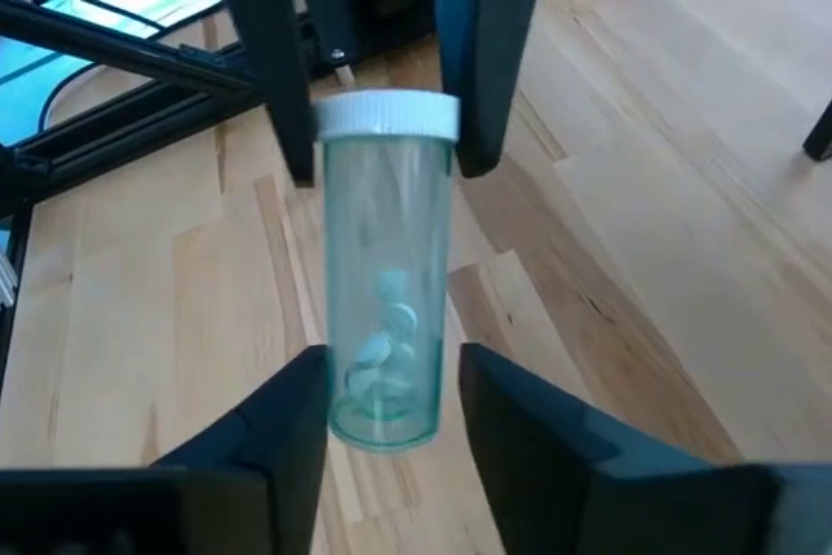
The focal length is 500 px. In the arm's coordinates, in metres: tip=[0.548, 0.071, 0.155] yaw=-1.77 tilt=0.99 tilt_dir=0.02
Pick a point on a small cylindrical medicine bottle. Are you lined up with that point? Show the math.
Small cylindrical medicine bottle: at (385, 278)
Spot straight below the gripper: (402, 364)
Gap right in the image ≈ 0.003 m
Gap up in the image ≈ 0.006 m
Image right, in the arm's axes = (cos(yaw), sin(yaw)) = (cos(-1.77), sin(-1.77)) = (-0.198, -0.980)
Image up, in the arm's axes = (-sin(yaw), cos(yaw)) = (0.980, -0.198)
Move = gap right · image right + gap up · image up = 0.003 · (-0.198, -0.980) + 0.006 · (0.980, -0.198) = (0.005, -0.004) m
New position = tip + move = (0.548, 0.071) + (0.005, -0.004) = (0.553, 0.067) m
Distance to move = √(0.005² + (-0.004)²) = 0.006 m
Lined up (within 0.02 m)? 0.006 < 0.02, so yes
